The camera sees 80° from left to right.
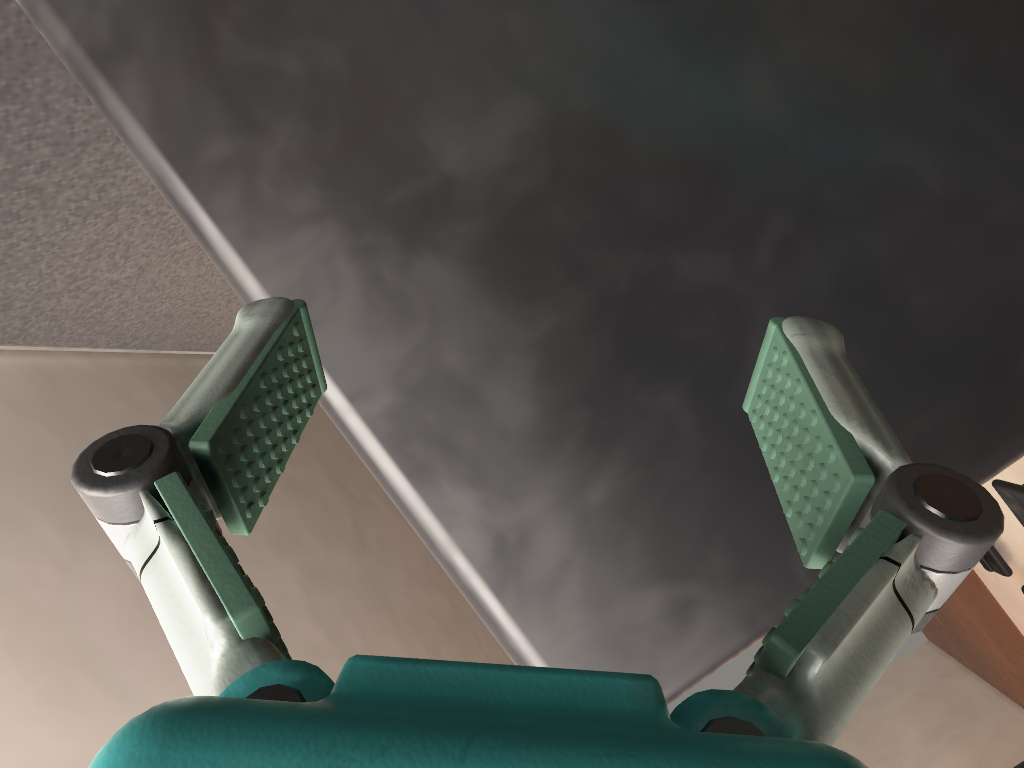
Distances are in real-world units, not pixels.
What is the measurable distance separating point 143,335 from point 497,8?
2.787 m

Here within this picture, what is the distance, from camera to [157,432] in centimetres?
9.8

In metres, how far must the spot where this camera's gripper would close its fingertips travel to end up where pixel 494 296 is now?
0.051

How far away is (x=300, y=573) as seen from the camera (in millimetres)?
2894

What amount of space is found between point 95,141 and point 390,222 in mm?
1703

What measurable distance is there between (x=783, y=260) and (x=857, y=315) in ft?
0.087

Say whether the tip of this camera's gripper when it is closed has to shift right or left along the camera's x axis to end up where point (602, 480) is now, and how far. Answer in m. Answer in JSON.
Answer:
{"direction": "right", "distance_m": 0.022}

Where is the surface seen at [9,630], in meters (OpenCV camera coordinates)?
(-1.291, 0.633, 1.579)

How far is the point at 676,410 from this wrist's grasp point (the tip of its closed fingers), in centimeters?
6.4

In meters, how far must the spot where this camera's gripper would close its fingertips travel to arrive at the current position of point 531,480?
0.059

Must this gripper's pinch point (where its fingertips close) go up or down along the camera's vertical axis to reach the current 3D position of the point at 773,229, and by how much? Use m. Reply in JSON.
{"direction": "up", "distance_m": 0.037}

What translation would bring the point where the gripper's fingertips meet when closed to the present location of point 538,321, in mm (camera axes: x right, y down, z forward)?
(3, -11, 46)

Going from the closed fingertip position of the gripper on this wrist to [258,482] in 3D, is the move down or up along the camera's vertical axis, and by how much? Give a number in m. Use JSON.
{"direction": "down", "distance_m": 0.025}

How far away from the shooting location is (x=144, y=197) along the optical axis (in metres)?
1.775

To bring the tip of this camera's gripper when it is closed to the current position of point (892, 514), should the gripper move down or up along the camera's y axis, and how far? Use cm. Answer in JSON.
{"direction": "down", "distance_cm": 2.6}

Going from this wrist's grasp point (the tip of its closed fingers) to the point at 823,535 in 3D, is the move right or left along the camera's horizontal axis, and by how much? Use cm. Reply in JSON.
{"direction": "right", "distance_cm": 4.7}

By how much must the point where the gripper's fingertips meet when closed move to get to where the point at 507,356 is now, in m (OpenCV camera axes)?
(-0.006, -0.001, 0.046)

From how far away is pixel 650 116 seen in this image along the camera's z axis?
0.584 feet

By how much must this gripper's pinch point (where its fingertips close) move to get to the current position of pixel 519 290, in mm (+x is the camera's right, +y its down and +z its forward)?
(-2, -20, 45)

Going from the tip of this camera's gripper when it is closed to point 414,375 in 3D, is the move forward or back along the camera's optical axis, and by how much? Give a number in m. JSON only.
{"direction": "forward", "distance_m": 0.048}
